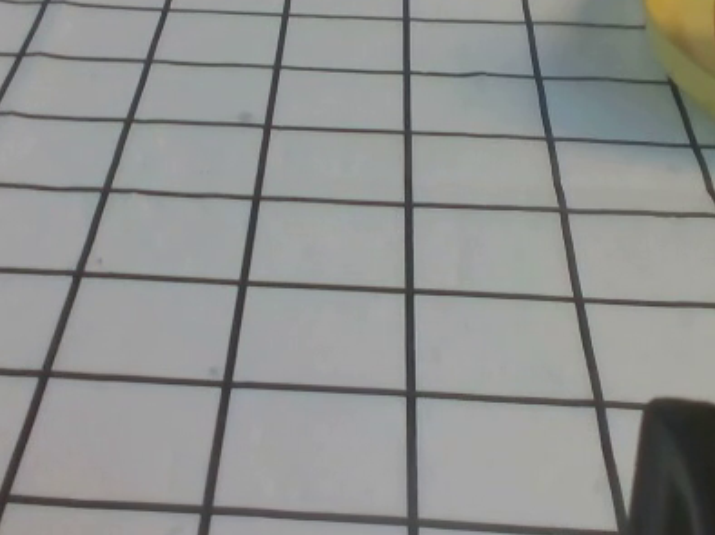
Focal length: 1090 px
Operator: Is the gap between the camera and the spot at pixel (282,410) smaller than 0.13 m? Return a boolean.
Robot: False
Operator: I'd like the distance from the camera to the spot at pixel (478,432). I need it in metres.
Robot: 0.281
Operator: Range to the spot at pixel (260,432), in metres?
Robot: 0.278
Operator: distance camera the spot at pixel (276,421)
I need it in metres.
Robot: 0.282
Operator: I'm trying to figure out if the spot at pixel (305,448) or the spot at pixel (280,33) is closer to the camera. Which?
Robot: spot at pixel (305,448)
Operator: How far back from the lens is the spot at pixel (503,95), in metres?
Robot: 0.393
